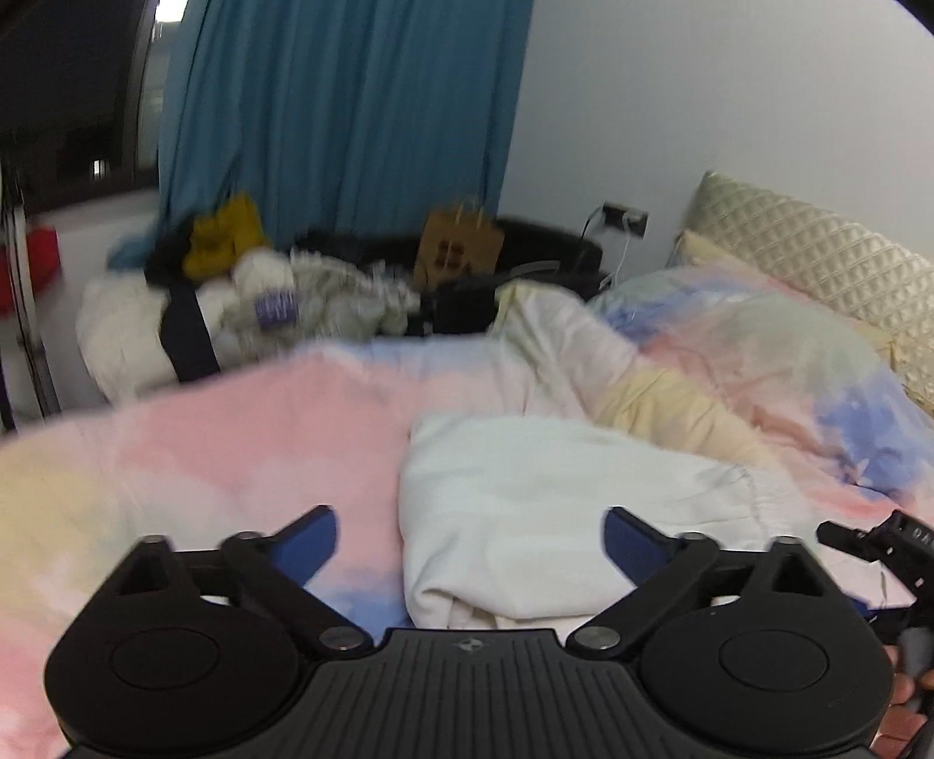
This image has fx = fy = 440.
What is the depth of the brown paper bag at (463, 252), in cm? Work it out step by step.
Actual size ≈ 30.1 cm
Opposite edges: (420, 242), (496, 261)
Size in pixels = √((496 - 420)² + (261 - 242)²) = 78 px
Depth = focal length · actual size / size in pixels = 440 · 30.1 / 78 = 169.8 cm
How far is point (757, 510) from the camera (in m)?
0.358
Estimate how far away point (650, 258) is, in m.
1.434
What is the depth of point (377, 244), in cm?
160.7
